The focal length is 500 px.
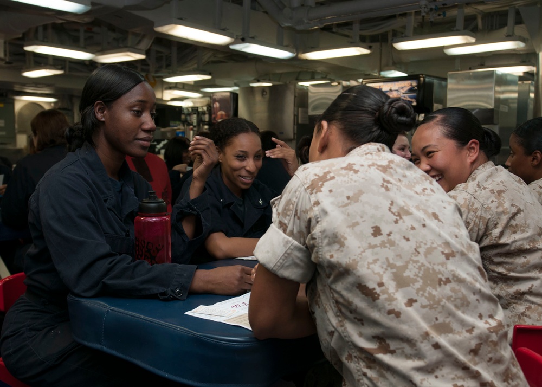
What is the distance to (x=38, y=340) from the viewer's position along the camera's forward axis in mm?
1696

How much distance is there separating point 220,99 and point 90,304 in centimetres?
821

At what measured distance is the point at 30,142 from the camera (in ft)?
17.5

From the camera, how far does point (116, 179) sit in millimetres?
2100

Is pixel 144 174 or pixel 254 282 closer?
pixel 254 282

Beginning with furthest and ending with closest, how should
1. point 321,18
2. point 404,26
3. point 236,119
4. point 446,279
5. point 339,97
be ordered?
point 404,26
point 321,18
point 236,119
point 339,97
point 446,279

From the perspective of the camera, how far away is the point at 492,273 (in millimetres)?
1968

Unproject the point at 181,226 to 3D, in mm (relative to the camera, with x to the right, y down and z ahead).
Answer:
(-398, 149, 2236)

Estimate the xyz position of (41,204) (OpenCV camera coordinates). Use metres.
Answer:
(-0.78, 0.04, 1.70)

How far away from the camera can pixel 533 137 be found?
3420mm

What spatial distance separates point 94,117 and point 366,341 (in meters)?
1.36

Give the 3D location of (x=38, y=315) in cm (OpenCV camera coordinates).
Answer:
(-82, 43, 177)

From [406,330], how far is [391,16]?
25.3 ft

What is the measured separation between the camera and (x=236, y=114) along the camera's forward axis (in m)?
9.42

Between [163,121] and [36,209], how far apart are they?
11.5m

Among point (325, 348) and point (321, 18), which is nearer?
point (325, 348)

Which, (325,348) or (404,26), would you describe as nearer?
(325,348)

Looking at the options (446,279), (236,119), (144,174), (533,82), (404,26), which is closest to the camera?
(446,279)

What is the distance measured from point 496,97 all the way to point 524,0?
1244 mm

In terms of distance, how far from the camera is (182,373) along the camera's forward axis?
1340mm

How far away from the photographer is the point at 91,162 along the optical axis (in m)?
1.89

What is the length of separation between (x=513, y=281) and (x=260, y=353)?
1157 millimetres

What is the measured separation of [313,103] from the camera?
8047mm
